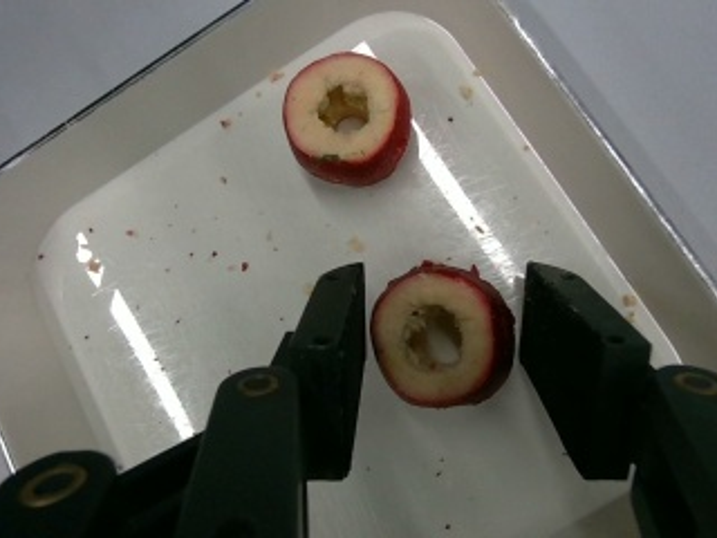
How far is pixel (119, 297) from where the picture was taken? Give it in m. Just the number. 0.136
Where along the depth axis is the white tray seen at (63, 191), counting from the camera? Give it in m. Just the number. 0.139
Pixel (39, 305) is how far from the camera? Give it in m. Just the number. 0.140
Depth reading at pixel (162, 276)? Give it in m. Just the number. 0.133
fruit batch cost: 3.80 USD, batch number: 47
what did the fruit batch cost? The fruit batch cost 3.80 USD.
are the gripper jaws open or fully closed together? open, not touching each other
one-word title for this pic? Cored
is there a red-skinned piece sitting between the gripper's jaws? yes, there is
